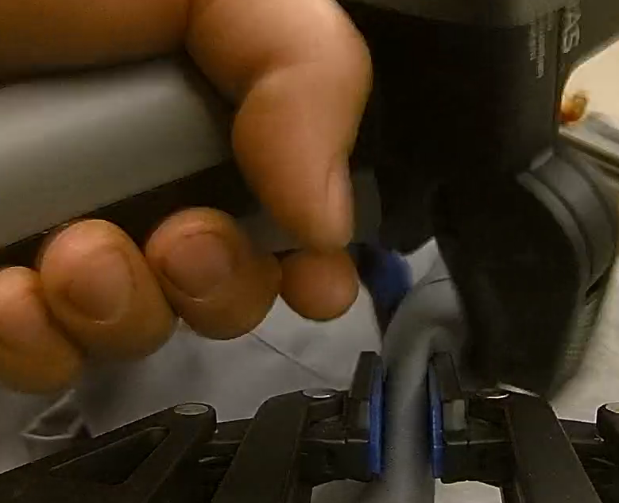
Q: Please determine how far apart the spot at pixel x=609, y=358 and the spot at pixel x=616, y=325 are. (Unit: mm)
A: Around 59 mm.
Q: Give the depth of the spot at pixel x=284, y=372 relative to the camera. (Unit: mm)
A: Around 285 mm.
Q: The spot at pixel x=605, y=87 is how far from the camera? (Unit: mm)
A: Around 1541 mm.
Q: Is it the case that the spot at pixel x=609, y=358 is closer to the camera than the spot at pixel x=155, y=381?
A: No.
